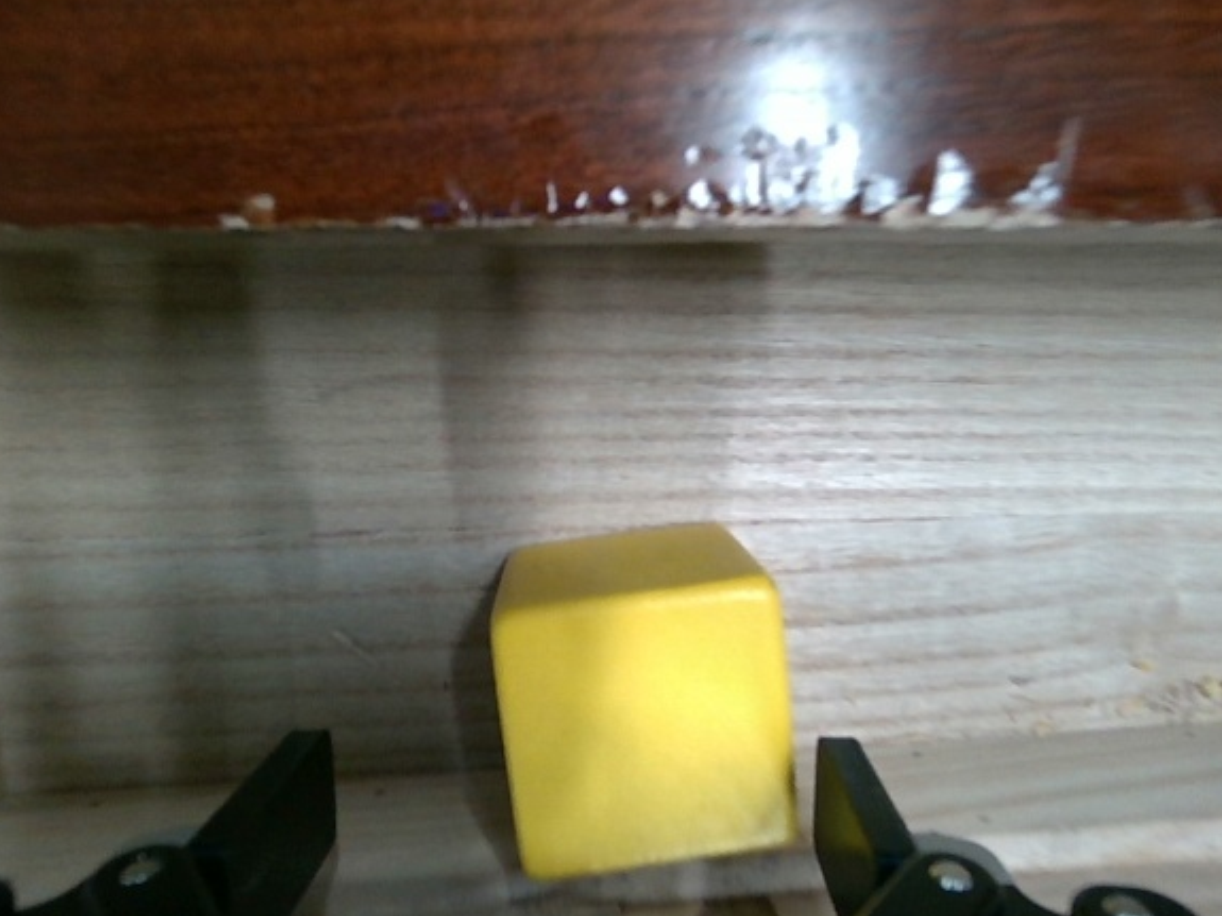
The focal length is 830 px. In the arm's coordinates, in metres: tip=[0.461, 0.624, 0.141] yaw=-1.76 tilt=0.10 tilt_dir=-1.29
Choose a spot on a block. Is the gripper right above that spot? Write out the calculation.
Block: at (638, 691)
Where the gripper would land: (582, 757)
Gap right in the picture: about 0.009 m
Gap up in the picture: about 0.023 m
Picture right, in the arm's axes = (cos(yaw), sin(yaw)) = (cos(-1.76), sin(-1.76)) = (-0.188, -0.982)
Picture up, in the arm's axes = (-sin(yaw), cos(yaw)) = (0.982, -0.188)
Move = gap right * picture right + gap up * picture up = 0.009 * (-0.188, -0.982) + 0.023 * (0.982, -0.188) = (0.021, -0.013) m
Goal = tip + move = (0.461, 0.624) + (0.021, -0.013) = (0.482, 0.611) m
Distance to move = sqrt(0.021^2 + (-0.013)^2) = 0.025 m
Lined up (within 0.02 m)? 0.025 >= 0.02, so no
